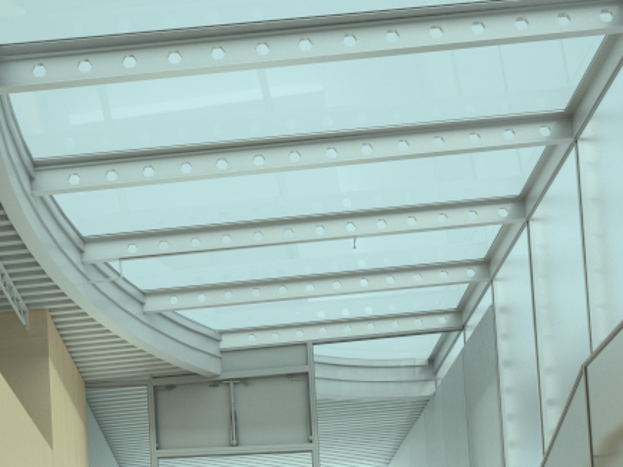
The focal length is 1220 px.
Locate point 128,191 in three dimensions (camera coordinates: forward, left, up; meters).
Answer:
(11.36, 1.60, 0.33)

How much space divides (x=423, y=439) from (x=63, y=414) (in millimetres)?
4641

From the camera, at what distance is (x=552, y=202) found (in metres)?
11.7

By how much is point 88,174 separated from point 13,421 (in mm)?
2128

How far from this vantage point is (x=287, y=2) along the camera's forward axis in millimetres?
8965

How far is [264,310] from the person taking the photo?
1496 centimetres

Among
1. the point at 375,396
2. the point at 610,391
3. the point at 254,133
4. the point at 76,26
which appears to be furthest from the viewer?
the point at 375,396

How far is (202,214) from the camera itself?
39.5ft

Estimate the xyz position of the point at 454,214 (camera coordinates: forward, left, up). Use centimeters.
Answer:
(1258, -139, 16)

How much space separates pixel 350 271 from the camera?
46.1 ft

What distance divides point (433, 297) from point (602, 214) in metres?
5.20

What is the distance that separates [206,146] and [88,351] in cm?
414

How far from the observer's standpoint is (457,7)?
9306 millimetres

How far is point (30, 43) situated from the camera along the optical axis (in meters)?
8.99

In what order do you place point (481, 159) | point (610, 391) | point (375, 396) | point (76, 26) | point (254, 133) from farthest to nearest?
point (375, 396) > point (481, 159) > point (254, 133) > point (76, 26) > point (610, 391)

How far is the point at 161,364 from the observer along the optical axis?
48.9 ft

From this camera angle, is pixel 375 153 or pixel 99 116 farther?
pixel 375 153

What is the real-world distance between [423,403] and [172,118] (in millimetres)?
6366

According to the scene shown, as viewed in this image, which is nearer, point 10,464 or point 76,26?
point 76,26

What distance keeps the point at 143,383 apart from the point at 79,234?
360 centimetres

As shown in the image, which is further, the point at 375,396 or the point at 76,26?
the point at 375,396

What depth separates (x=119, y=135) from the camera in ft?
34.1

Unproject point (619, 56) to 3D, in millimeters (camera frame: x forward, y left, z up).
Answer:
(9870, -2252, 1205)
